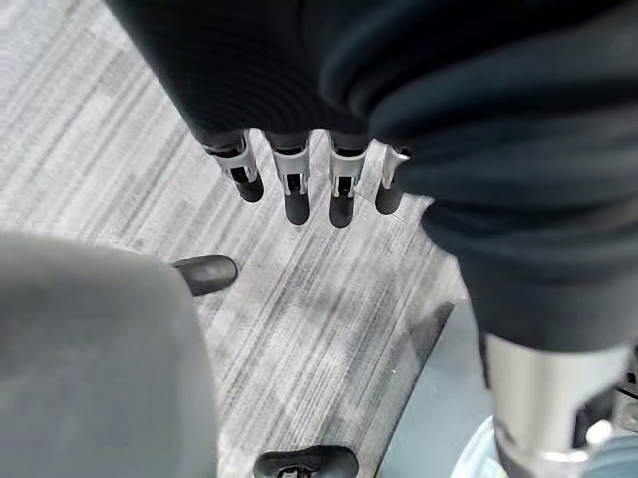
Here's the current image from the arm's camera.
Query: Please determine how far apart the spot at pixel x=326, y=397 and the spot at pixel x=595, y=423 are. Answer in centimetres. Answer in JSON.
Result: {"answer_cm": 52.3}
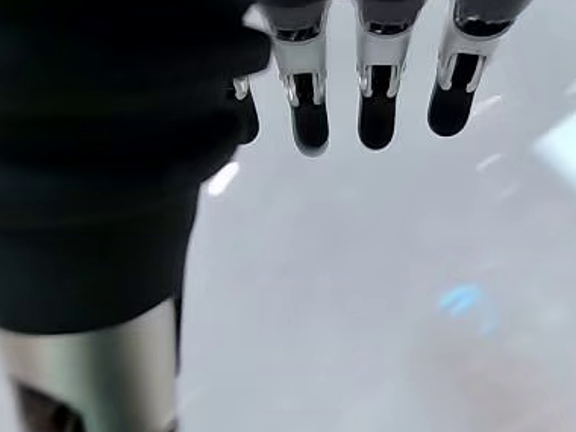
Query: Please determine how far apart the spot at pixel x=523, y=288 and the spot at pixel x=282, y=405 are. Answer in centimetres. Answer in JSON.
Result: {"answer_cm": 24.3}
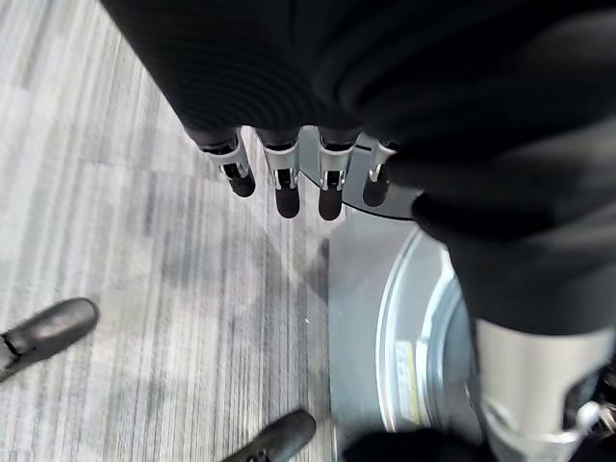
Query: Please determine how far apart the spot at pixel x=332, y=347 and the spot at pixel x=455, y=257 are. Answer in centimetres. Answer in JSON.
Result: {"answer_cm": 48.9}
